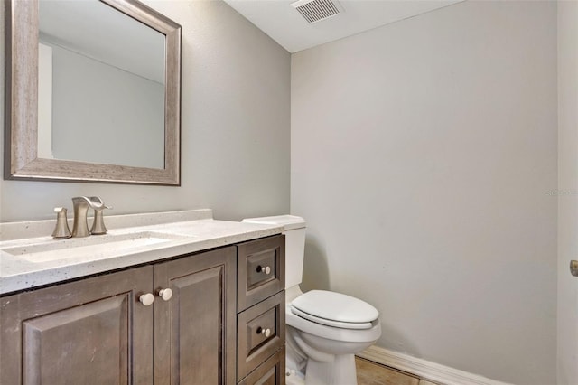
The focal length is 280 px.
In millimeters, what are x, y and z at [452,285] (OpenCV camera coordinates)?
(968, 550, 1665)

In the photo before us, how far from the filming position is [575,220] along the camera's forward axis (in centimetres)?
111

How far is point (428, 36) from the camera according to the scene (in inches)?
68.6

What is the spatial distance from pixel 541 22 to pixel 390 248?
1.46 meters

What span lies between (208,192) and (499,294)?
171cm

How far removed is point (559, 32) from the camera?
1.37 m

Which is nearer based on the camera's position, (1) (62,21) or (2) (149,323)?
(2) (149,323)

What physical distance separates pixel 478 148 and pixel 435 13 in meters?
0.88

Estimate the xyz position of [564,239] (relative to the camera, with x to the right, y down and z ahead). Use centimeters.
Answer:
(126, 22, 128)

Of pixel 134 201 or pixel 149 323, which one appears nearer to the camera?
pixel 149 323

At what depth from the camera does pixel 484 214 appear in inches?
62.4

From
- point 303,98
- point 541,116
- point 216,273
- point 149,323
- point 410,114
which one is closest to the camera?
point 149,323

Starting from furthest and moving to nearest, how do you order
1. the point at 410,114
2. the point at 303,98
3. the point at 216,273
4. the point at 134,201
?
the point at 303,98
the point at 410,114
the point at 134,201
the point at 216,273

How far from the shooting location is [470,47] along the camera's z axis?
163cm

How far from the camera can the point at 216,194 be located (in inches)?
63.2

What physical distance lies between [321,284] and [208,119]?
4.60 feet

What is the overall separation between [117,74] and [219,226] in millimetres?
778

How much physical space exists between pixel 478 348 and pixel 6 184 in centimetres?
228

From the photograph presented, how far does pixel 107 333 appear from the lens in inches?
25.1

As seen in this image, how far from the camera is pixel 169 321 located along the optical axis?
76cm

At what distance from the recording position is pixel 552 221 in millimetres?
1427

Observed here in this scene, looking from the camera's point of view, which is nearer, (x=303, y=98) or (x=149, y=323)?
(x=149, y=323)

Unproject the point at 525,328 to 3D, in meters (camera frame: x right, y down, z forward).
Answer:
(1.25, 0.72, 1.49)
